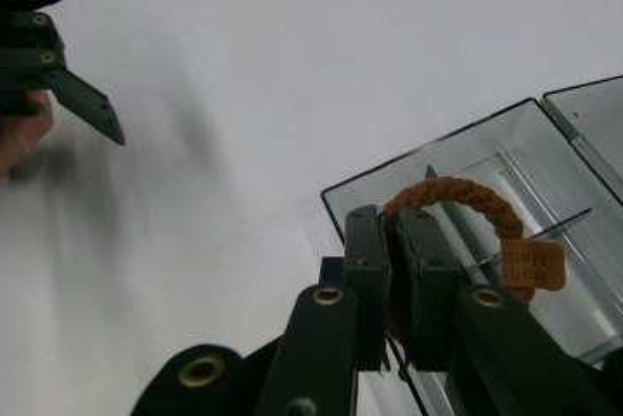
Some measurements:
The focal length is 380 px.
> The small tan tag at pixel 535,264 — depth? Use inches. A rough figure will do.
3 in
